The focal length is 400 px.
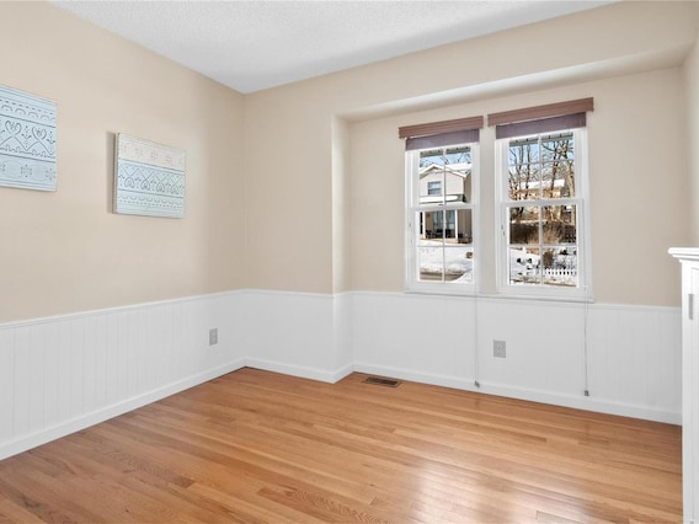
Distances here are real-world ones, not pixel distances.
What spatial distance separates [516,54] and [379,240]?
1882mm

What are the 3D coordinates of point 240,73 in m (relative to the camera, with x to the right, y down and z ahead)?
(-1.01, -1.75, 3.72)

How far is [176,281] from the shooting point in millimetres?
3503

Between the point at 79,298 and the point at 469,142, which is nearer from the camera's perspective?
the point at 79,298

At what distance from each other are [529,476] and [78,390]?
9.52ft

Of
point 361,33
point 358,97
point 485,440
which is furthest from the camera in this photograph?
point 358,97

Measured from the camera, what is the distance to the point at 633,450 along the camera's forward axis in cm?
243

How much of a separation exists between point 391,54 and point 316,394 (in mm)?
2954

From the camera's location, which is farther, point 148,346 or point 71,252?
point 148,346

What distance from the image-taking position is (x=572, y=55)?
9.26ft

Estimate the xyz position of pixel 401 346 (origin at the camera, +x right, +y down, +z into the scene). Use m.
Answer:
(0.50, 0.80, 3.83)

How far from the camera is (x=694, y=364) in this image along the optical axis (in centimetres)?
133

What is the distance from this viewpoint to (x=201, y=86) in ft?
12.3

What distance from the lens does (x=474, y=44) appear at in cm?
315

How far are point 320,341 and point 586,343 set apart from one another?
87.4 inches

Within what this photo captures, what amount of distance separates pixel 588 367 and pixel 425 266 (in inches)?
60.5

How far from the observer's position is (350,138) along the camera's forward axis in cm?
406

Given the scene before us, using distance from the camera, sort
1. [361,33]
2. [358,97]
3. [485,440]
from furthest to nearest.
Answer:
[358,97] → [361,33] → [485,440]

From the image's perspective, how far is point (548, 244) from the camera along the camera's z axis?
3.29 metres

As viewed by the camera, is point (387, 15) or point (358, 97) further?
point (358, 97)

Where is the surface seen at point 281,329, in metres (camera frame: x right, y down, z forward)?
(-0.69, 0.67, 4.05)

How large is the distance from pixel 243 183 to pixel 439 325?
8.06 feet

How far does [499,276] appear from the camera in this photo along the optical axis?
3.44 m
